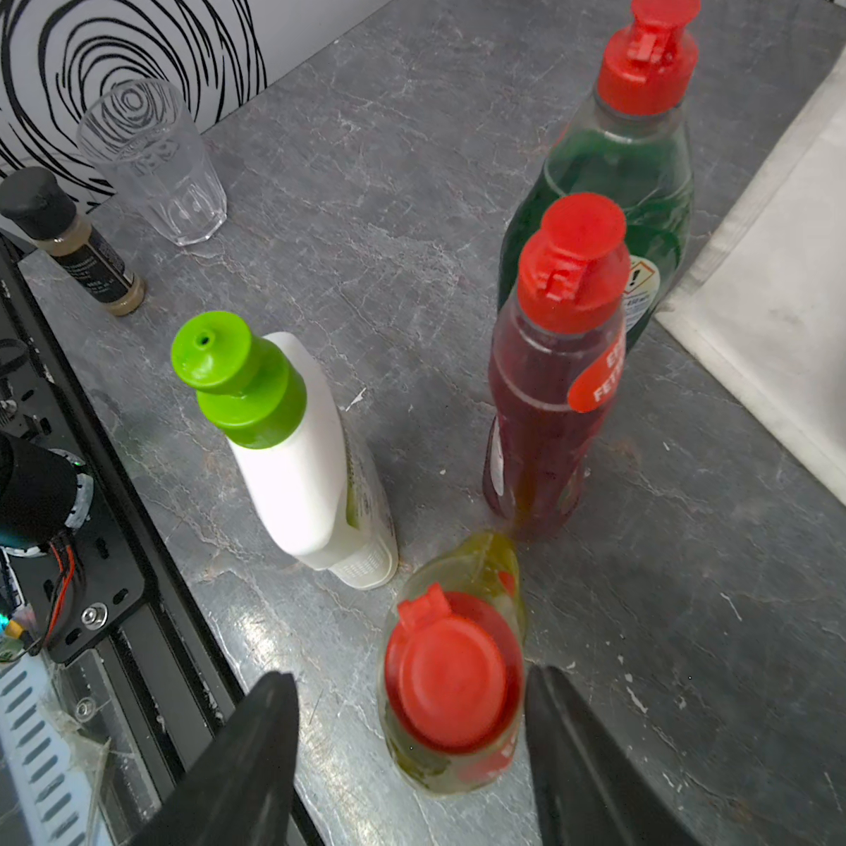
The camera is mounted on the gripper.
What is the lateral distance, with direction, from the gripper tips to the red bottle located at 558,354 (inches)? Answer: 1.7 in right, more or less.
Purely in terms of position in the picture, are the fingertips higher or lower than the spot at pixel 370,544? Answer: In the picture, the fingertips appear lower than the spot at pixel 370,544.
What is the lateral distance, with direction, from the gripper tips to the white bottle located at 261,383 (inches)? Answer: 1.7 in left, more or less.
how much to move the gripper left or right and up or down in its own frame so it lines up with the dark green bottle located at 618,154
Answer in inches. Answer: It's 3.0 in right and 3.6 in up in the gripper's frame.
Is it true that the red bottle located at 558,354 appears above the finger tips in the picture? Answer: Yes.
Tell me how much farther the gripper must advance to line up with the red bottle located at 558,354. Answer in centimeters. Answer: Approx. 7.3 cm.
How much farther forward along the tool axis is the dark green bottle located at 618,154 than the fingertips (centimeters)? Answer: 13.9 cm ahead.
